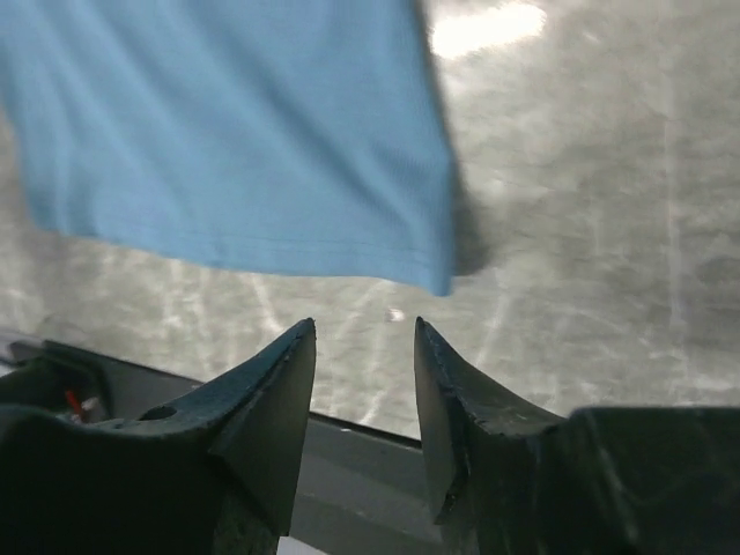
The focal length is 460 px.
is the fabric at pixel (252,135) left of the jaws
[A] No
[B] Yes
B
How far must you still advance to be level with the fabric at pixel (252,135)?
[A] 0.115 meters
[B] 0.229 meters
A
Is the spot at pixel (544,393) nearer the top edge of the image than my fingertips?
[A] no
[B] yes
A
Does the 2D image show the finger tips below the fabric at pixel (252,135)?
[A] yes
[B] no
A
